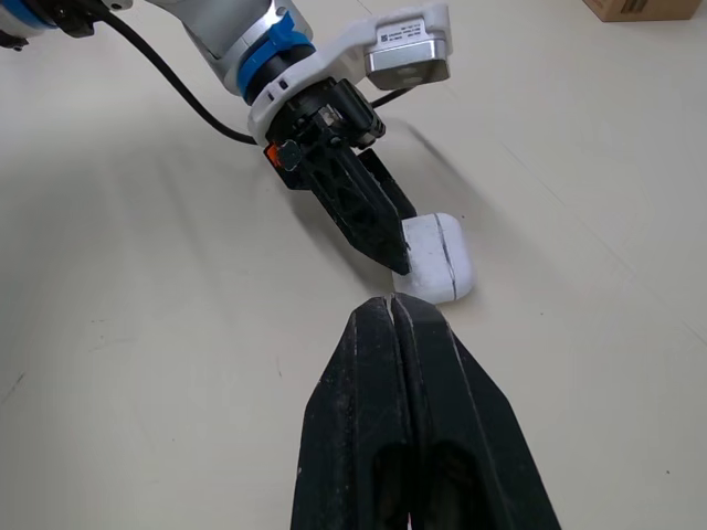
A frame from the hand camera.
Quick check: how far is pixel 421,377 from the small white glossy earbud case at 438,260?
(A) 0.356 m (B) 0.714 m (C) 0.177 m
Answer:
C
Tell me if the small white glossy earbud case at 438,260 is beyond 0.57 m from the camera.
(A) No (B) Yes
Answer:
A
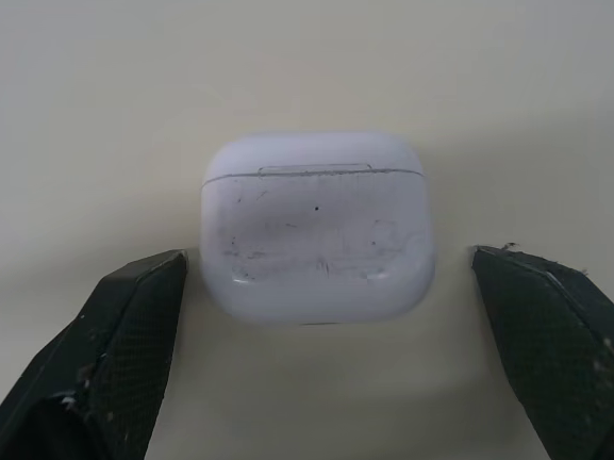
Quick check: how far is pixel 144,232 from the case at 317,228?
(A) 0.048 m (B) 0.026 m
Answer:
A
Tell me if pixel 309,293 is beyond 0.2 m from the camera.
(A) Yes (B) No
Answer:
B
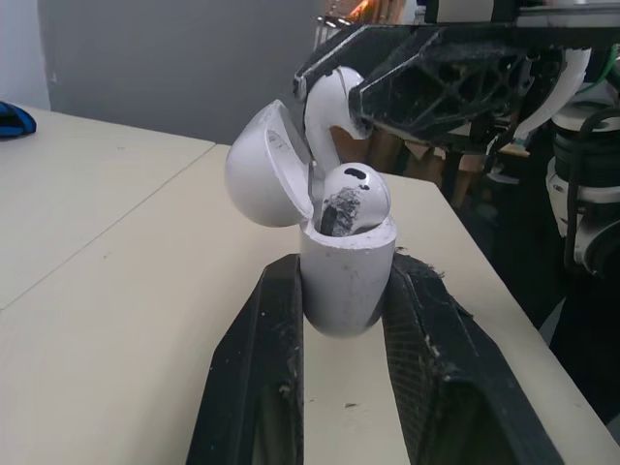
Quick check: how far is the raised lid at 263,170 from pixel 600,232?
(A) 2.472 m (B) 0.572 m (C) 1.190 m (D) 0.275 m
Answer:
D
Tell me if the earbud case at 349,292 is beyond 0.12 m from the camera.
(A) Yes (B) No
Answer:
B
